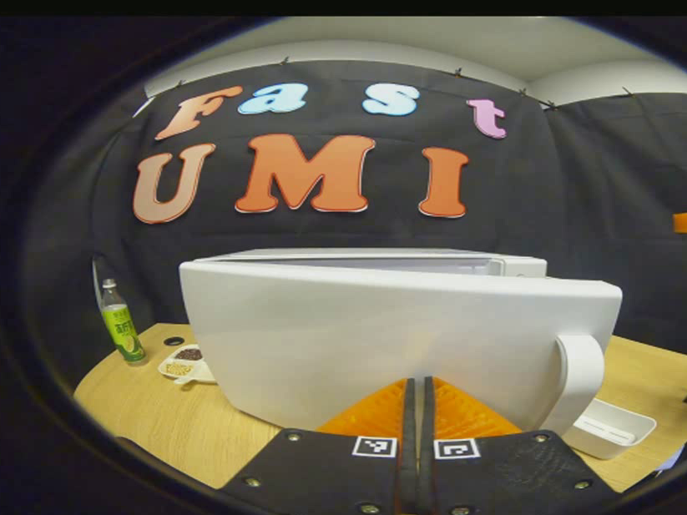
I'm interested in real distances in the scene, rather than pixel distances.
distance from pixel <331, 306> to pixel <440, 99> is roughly 905mm
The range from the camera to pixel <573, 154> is 702mm.
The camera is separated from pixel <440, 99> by 716mm.
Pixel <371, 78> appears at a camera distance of 714mm.
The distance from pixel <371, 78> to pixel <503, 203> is 679mm.
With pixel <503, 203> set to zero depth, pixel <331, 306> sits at -615mm.
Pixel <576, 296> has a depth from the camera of 100mm.
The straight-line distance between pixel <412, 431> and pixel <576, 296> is 115mm.
